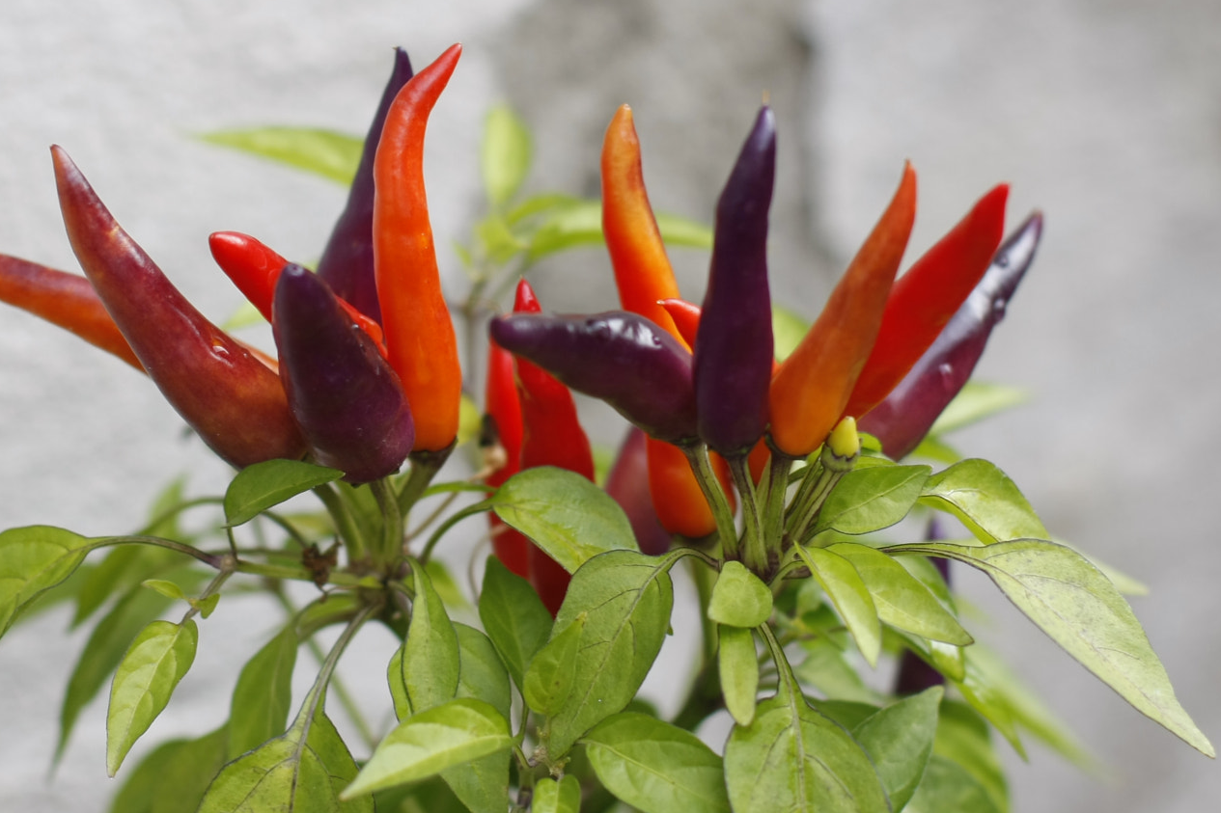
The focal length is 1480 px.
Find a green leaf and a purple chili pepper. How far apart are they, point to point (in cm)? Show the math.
Green leaf: at (1085, 621), depth ≈ 17.7 cm
Purple chili pepper: at (738, 301), depth ≈ 17.8 cm
Offset in the image plane ≈ 5.6 cm
Depth offset = 17.8 − 17.7 = 0.1 cm
Total distance = √(offset in the image plane² + depth offset²) = √(5.6² + 0.1²) = 5.6 cm
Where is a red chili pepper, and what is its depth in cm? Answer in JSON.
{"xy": [416, 261], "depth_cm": 19.3}
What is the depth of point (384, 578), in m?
0.215
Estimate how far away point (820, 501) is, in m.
0.200
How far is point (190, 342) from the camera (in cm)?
18.7
